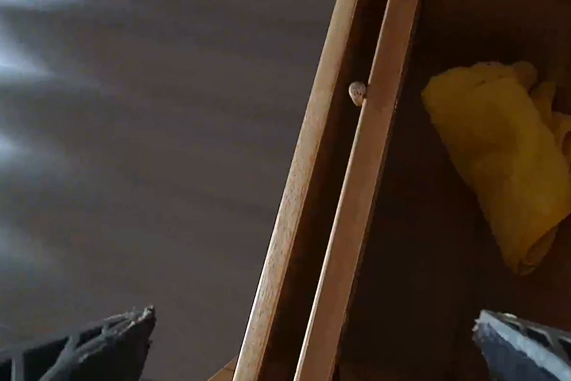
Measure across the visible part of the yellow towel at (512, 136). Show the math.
True size: about 14.2 cm
Edge pixels: (475, 65), (557, 224)
Apparent size = sqrt((557 - 475)^2 + (224 - 65)^2) = 179 px
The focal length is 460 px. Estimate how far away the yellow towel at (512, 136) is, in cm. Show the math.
Distance from the camera = focal length * true size / apparent size = 460 * 14.2 / 179 = 36.5 cm
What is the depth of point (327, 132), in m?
0.298
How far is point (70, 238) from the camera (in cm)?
113.4
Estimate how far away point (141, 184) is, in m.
1.137
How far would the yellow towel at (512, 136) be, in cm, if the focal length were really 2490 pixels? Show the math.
Distance from the camera = focal length * true size / apparent size = 2490 * 14.2 / 179 = 197.5 cm
